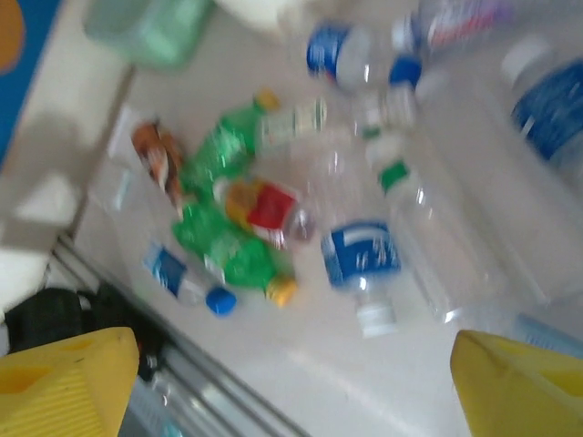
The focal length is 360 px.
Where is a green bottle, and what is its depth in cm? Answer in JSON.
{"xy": [238, 257], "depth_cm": 37.2}
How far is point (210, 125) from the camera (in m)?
0.523
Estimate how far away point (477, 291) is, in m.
0.238
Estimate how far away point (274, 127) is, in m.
0.372
